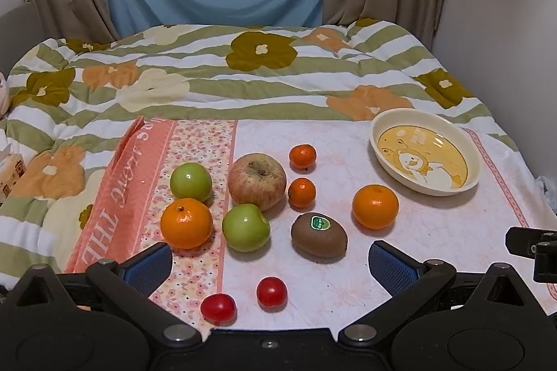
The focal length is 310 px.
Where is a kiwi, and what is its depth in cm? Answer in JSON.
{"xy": [318, 232], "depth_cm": 32.4}
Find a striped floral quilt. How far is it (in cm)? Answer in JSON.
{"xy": [202, 82], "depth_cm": 93.1}
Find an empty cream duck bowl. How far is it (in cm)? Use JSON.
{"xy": [468, 152], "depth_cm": 44.1}
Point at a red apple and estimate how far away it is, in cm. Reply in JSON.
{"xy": [257, 180], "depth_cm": 34.8}
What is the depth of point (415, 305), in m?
0.07
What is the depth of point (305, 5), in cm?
145.8
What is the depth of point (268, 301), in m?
0.29
